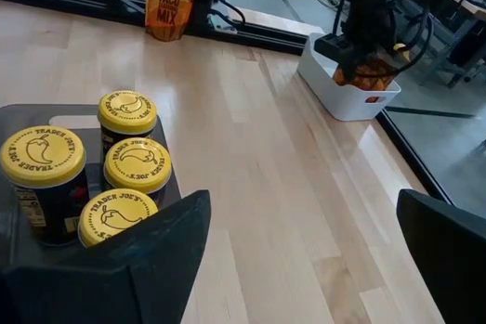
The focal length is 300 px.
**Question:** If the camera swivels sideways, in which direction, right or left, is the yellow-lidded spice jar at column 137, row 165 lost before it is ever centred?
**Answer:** right

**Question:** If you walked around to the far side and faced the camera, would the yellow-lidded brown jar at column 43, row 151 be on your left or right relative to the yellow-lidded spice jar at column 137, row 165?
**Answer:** right

